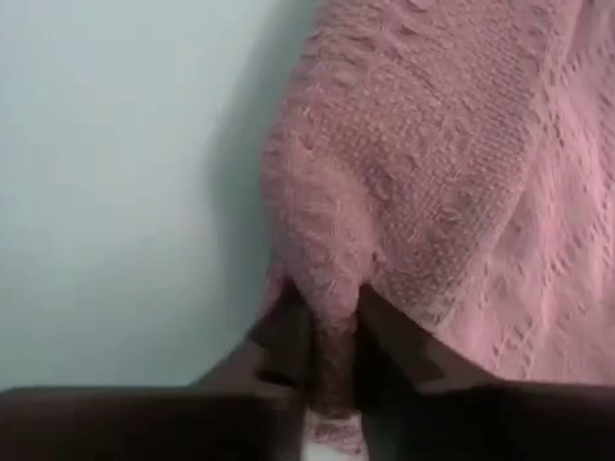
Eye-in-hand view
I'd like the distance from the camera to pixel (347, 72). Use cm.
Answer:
10.8 centimeters.
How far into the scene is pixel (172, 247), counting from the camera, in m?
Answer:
0.097 meters.
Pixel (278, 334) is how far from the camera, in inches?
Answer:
2.9 inches.
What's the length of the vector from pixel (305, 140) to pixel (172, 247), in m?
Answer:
0.042 meters.
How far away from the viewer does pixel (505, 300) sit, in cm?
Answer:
14.5 centimeters.
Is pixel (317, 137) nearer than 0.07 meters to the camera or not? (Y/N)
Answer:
N.
